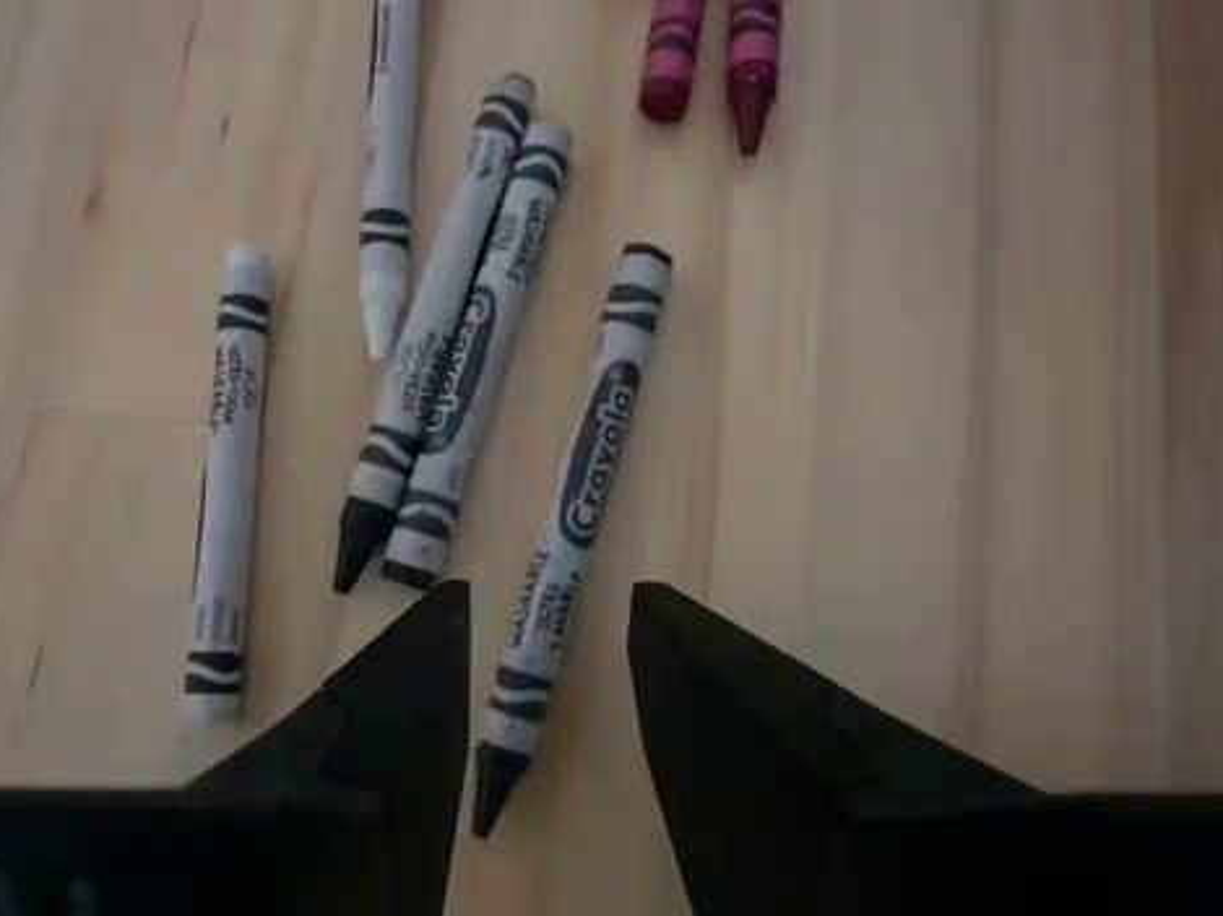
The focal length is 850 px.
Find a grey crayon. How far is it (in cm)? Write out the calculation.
Location: (568, 532)
Endpoints: (480, 836), (651, 246)
Span in the image = √((651 − 480)² + (836 − 246)²) = 614 px
True span ≈ 9.1 cm
Depth = focal length × true span ÷ span in the image = 850 × 9.1 ÷ 614 = 12.6 cm
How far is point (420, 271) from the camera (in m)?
0.144
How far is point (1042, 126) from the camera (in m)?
0.128
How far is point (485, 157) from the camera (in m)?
0.140
